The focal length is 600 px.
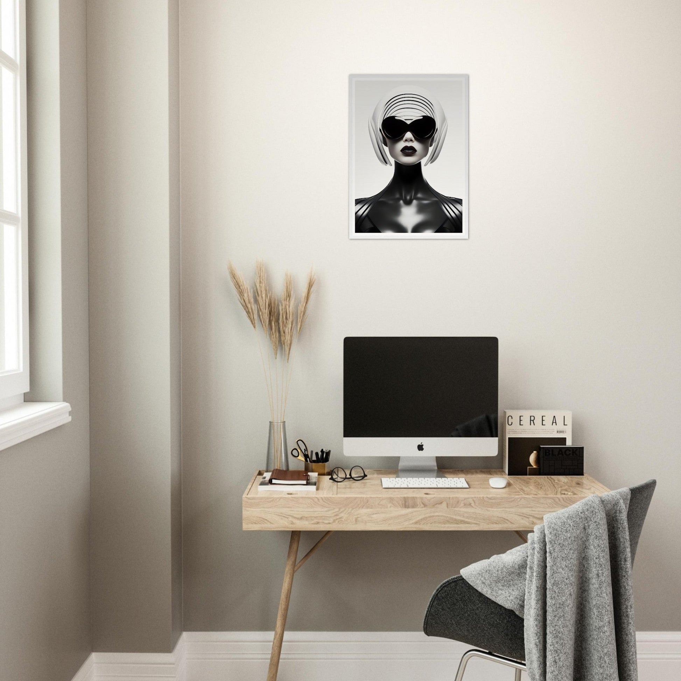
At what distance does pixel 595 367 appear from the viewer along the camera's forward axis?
2.27 m

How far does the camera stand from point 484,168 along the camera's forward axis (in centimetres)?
225

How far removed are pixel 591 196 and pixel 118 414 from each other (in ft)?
6.29

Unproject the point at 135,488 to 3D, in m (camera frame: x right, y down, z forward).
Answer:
(-0.72, 0.52, 2.10)

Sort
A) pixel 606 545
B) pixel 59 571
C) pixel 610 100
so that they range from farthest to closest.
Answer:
1. pixel 610 100
2. pixel 59 571
3. pixel 606 545

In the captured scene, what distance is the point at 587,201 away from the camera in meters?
2.25

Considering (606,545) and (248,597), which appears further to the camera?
(248,597)

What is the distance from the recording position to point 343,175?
2254 millimetres

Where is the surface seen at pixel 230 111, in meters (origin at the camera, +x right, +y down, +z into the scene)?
(-0.42, -0.86, 2.24)

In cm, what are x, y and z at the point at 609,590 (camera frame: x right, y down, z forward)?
(61, 57, 136)

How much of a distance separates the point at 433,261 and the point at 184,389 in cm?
107

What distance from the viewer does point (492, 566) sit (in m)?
1.50

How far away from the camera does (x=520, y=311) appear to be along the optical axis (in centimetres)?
226

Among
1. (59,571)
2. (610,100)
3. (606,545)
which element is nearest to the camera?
(606,545)

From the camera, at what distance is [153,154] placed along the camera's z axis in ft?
6.84

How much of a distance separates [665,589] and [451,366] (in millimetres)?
1231

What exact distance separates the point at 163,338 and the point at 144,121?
76 cm

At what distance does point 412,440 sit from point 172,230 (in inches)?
44.9

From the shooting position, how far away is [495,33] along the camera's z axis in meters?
2.23

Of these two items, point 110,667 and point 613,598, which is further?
point 110,667

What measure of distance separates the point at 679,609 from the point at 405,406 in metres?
1.35

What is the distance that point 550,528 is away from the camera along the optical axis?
135cm

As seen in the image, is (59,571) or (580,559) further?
(59,571)
